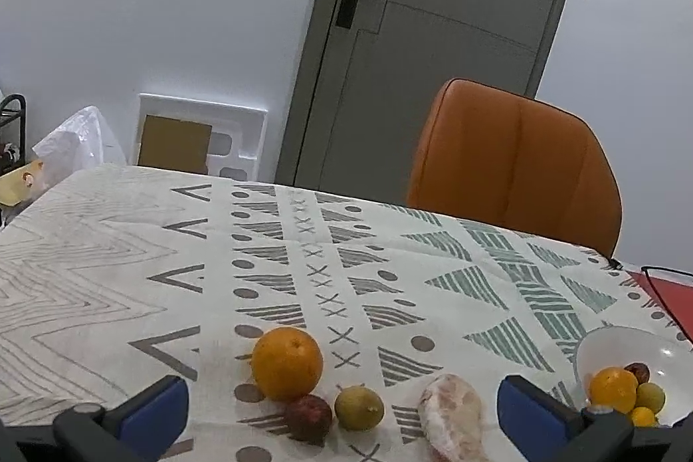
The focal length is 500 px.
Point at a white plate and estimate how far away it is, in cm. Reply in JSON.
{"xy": [691, 384], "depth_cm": 34.4}
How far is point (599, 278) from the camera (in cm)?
55.0
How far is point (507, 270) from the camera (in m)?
0.488
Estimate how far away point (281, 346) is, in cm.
26.3
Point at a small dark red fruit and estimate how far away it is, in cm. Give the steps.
Pixel: (307, 417)
Edge pixels: (286, 407), (329, 429)
Apparent size = √((329 - 286)² + (429 - 407)²) = 48 px
Actual size ≈ 2.6 cm
Distance = focal length · actual size / apparent size = 500 · 2.6 / 48 = 27.1 cm
